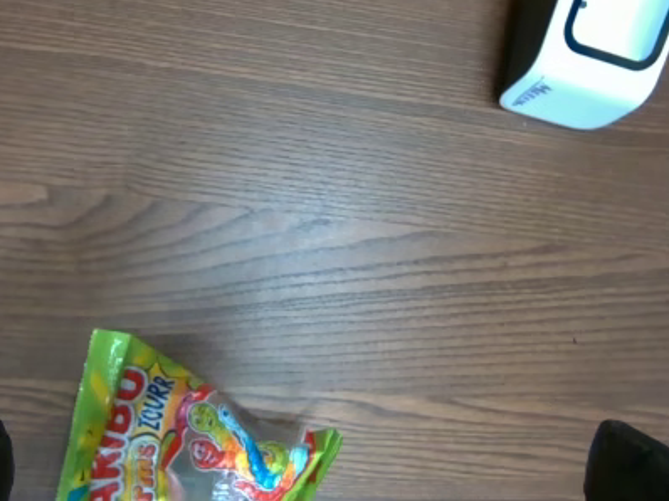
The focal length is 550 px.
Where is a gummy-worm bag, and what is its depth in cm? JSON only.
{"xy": [190, 479], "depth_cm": 32.1}
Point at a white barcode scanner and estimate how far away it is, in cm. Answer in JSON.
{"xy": [604, 0], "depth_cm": 34.3}
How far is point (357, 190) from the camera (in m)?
0.39
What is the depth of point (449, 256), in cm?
39.9
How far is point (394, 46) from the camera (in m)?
0.40
